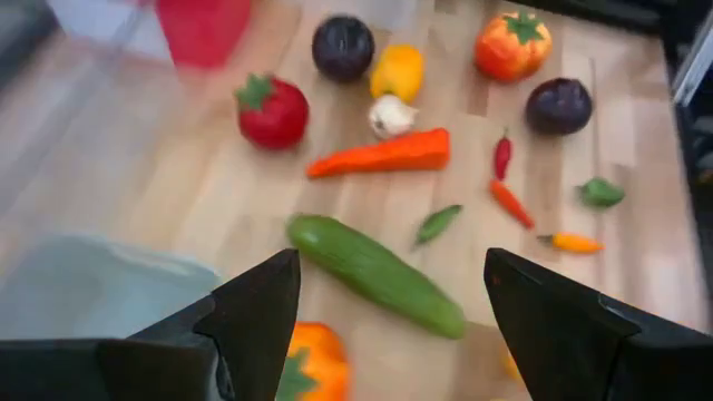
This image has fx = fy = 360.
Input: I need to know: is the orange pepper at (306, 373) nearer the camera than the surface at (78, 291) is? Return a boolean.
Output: true
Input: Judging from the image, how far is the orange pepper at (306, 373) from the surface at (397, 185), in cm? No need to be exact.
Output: 20cm
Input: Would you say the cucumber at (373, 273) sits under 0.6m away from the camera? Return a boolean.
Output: true
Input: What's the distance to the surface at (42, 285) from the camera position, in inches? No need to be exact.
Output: 10in
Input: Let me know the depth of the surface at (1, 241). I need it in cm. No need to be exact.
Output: 30cm
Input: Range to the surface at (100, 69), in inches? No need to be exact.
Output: 15in
